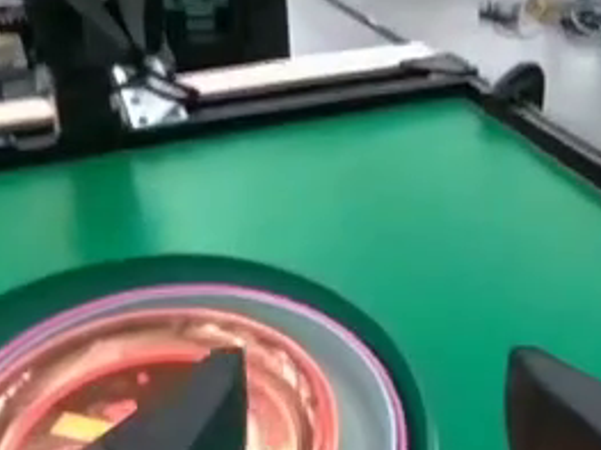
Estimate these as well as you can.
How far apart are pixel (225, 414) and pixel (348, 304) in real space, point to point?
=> approximately 273 millimeters
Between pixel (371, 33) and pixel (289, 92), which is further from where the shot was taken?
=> pixel (371, 33)
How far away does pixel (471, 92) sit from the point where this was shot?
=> approximately 711 millimeters
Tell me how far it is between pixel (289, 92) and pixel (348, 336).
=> approximately 427 millimeters
